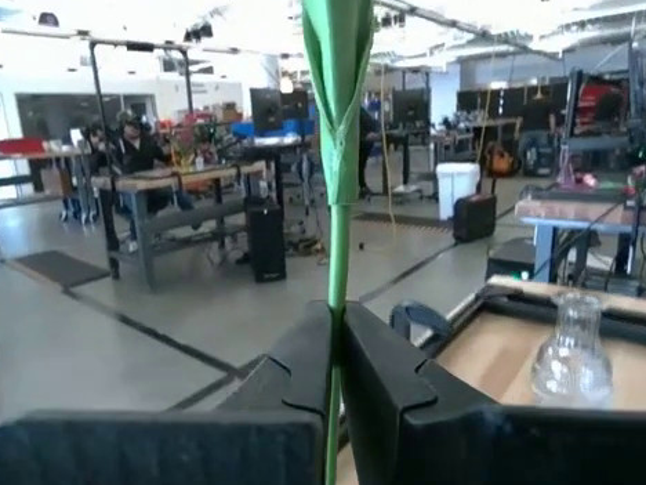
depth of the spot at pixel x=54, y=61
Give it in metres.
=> ~5.16m
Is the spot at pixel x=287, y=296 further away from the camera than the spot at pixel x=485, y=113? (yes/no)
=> No
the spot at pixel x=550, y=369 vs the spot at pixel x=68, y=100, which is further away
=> The spot at pixel x=68, y=100
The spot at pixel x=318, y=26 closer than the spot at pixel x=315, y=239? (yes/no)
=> Yes
